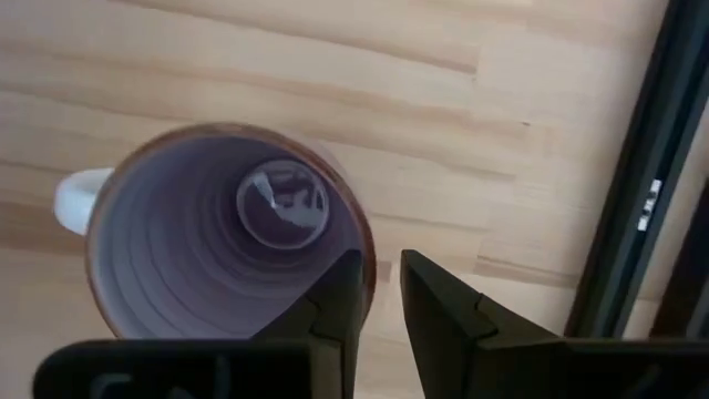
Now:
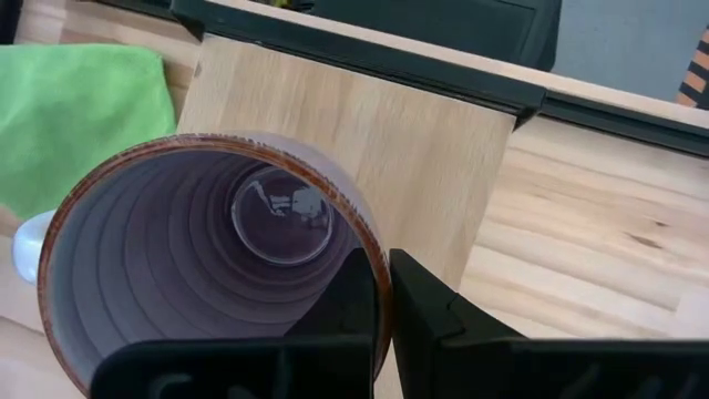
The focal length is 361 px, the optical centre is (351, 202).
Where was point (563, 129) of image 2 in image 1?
out of view
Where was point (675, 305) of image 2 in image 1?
[471, 63]
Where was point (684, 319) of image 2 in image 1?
[486, 85]
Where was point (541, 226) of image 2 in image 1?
out of view
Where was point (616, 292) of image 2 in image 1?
[382, 57]
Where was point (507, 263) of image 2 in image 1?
[200, 39]
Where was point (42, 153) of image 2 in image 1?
out of view
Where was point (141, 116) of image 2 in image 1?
out of view
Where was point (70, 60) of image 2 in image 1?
out of view
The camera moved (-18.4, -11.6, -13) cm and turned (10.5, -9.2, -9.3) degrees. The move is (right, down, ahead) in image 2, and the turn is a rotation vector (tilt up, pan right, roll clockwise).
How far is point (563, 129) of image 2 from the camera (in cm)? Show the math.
Same point in image 1: out of view, so can't triangulate
Estimated depth: about 33.0 cm
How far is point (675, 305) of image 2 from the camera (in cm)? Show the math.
Same point in image 1: (471, 63)
Lens distortion: small
With the camera's turn undone = (471, 63) rotated by (-10.5, 9.2, 9.3) degrees = (548, 153)
Parallax in y = 153 - 305 = -152 px
Pixels from centre = 153 - 202 = -49 px
Depth = (focal length * move down - pixels from centre * move ahead) / parallax = (361 * (-11.6) - (-49) * (-13)) / (-152) = (-4187.6 - 637) / (-152) = -4824.6 / (-152) = 31.7 cm
